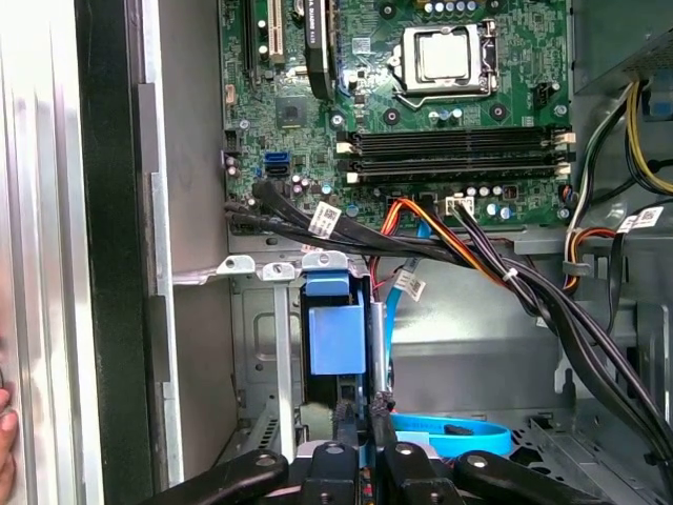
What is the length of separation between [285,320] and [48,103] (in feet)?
0.958

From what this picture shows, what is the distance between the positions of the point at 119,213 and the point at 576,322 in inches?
8.73

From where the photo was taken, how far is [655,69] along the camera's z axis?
260 mm

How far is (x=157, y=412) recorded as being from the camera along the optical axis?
0.150 m

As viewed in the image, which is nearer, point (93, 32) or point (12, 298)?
point (93, 32)

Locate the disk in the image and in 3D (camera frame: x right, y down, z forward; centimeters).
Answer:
(337,332), at (0.0, 2.9, 15.9)

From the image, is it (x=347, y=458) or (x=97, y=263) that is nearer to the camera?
(x=347, y=458)

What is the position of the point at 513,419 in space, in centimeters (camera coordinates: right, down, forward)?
(13.3, 12.2, 31.1)

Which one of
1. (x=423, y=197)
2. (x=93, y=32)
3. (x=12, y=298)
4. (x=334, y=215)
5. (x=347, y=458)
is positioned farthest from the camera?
(x=12, y=298)

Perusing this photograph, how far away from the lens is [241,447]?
0.269 meters

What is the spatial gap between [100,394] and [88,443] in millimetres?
240

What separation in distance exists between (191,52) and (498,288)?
0.863ft

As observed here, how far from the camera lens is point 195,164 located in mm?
241

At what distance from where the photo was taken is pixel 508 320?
0.315 meters

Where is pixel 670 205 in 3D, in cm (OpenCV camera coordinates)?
(17.6, -2.7, 21.7)

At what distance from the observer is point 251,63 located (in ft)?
0.959

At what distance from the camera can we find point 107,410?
14.6 cm

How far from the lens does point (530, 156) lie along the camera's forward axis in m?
0.285
